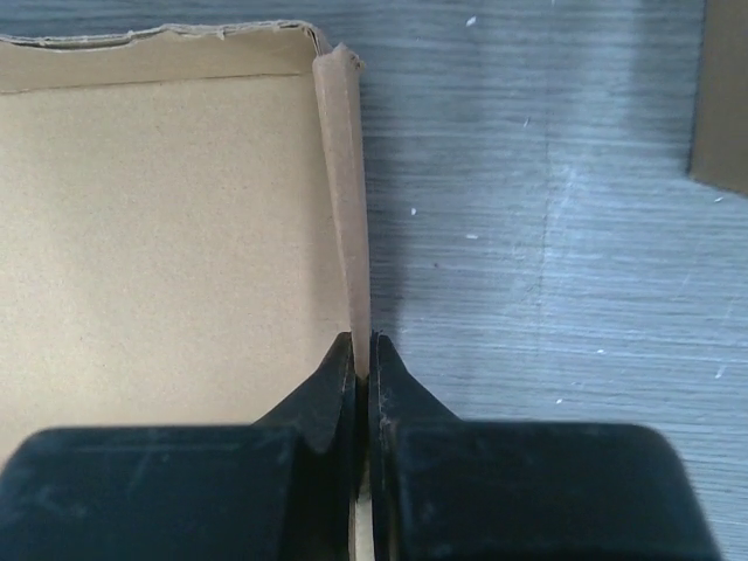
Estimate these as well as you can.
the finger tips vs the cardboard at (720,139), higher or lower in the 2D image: lower
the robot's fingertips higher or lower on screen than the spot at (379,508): higher
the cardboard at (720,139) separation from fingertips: 4.6 inches
